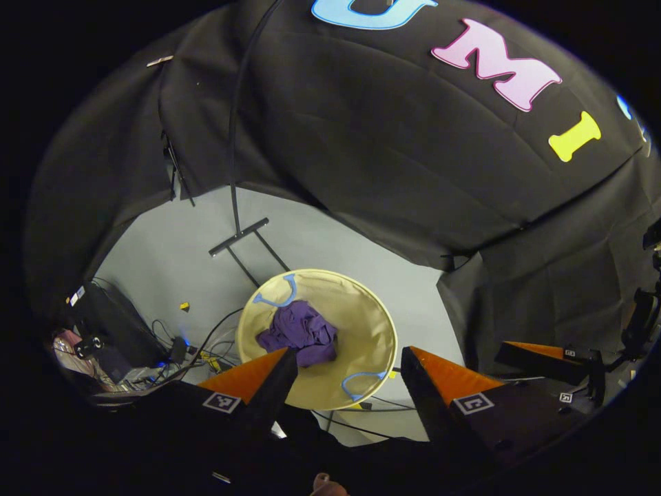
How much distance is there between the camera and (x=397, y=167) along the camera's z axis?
1.884ft

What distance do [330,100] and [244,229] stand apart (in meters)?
0.59

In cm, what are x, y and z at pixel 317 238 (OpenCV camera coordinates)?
(-5.3, -4.1, 85.4)

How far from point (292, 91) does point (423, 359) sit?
0.65 metres

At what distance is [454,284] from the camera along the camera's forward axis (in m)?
0.79

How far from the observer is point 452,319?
820 mm

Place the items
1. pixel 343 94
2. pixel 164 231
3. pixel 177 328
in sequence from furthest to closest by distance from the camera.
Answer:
1. pixel 164 231
2. pixel 177 328
3. pixel 343 94

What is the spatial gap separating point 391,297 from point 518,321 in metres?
0.53

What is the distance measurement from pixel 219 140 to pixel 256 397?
0.79m

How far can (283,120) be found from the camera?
0.52 meters

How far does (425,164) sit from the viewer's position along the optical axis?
0.54 metres

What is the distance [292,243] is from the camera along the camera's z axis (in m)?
0.82

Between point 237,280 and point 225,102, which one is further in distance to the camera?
point 237,280

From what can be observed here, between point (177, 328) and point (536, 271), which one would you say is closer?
point (536, 271)

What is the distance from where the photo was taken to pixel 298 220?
0.87m

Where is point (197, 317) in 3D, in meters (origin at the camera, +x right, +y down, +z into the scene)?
(-0.458, 0.264, 0.620)

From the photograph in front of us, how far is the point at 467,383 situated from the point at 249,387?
0.11m

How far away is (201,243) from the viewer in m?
0.74

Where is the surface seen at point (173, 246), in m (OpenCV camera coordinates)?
(-0.621, -0.011, 0.711)

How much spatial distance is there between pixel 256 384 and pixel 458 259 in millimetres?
933

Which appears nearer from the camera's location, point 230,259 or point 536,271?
point 536,271

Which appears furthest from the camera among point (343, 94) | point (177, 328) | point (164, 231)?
point (164, 231)

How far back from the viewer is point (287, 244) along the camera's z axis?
819 millimetres
